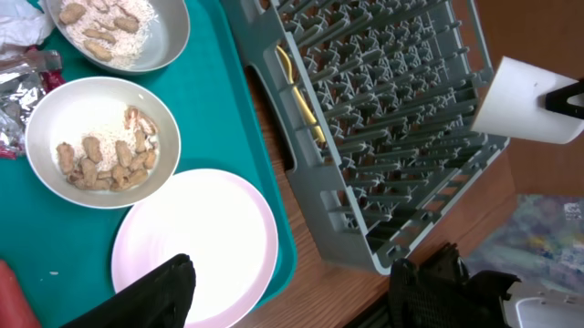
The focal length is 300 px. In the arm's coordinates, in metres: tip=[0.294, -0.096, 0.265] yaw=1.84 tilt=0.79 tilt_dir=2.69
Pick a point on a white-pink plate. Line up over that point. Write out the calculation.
White-pink plate: at (203, 219)
Spot straight below the gripper: (151, 217)
Gap right in the picture ≈ 0.057 m
Gap up in the picture ≈ -0.003 m
Picture right, in the arm's axes = (cos(yaw), sin(yaw)) = (cos(1.84), sin(1.84)) = (-0.266, 0.964)
Picture up, in the arm's axes = (-sin(yaw), cos(yaw)) = (-0.964, -0.266)
Move = gap right × picture right + gap up × picture up = 0.057 × (-0.266, 0.964) + (-0.003) × (-0.964, -0.266) = (-0.012, 0.056) m
Target = tip + move = (0.294, -0.096) + (-0.012, 0.056) = (0.282, -0.040) m
Length of the move = √((-0.012)² + 0.056²) = 0.057 m
Lined up to begin with (within 0.02 m)? 0.057 ≥ 0.02, so no
